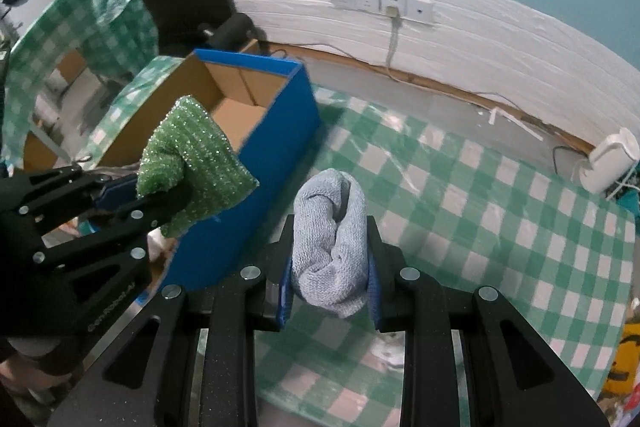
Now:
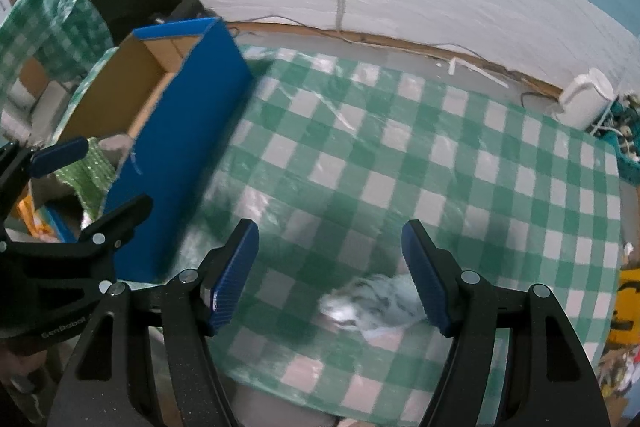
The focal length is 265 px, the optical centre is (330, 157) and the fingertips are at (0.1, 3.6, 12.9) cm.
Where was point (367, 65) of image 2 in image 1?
[433, 127]
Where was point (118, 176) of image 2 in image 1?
[196, 222]
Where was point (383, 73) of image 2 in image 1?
[448, 138]
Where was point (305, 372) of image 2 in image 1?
[351, 404]
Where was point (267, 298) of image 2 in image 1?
[323, 339]
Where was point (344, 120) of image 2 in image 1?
[409, 180]
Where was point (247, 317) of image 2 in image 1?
[301, 355]
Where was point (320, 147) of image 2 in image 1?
[386, 205]
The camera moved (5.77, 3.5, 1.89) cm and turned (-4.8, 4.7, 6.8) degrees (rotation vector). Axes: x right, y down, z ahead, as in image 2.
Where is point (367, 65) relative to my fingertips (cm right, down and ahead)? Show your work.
Match in image 1: (433, 127)
Lens distortion: too large to triangulate
Depth by eye ≈ 32.4 cm
Right of the camera ≈ 4.7 cm
Down from the camera ≈ -11.9 cm
Offset = (right, down, depth) − fingertips = (4.7, -11.9, 32.4) − (0.1, 3.6, 12.9) = (4.6, -15.5, 19.5) cm
Would closing now pinch that exact spot? no
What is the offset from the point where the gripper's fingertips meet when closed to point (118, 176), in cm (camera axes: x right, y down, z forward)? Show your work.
Match in image 1: (196, 222)
Lens distortion: too large to triangulate
Depth by eye ≈ 17.0 cm
Right of the camera ≈ -17.9 cm
Down from the camera ≈ 1.6 cm
Offset = (right, down, depth) − fingertips = (-17.9, 1.6, 17.0) − (0.1, 3.6, 12.9) = (-18.0, -2.0, 4.1) cm
Would closing now pinch that exact spot? no
